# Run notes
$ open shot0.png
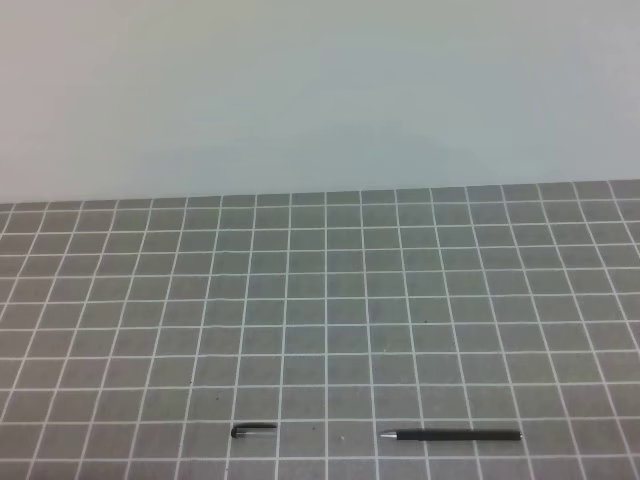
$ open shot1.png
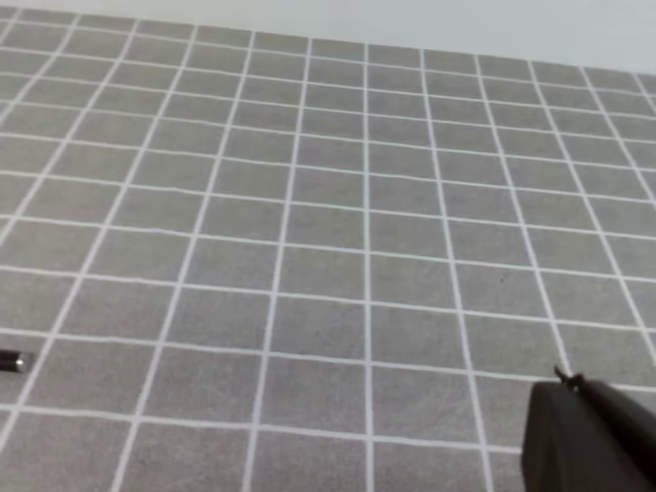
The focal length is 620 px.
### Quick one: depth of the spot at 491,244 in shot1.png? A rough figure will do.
0.37 meters

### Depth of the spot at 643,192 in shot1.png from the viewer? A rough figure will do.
0.43 meters

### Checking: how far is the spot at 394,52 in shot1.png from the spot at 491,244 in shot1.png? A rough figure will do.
0.24 meters

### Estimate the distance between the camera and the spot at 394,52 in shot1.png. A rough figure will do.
0.53 meters

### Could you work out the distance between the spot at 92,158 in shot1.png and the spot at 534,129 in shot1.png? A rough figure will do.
0.31 meters

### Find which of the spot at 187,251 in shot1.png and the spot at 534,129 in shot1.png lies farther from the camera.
The spot at 534,129 in shot1.png

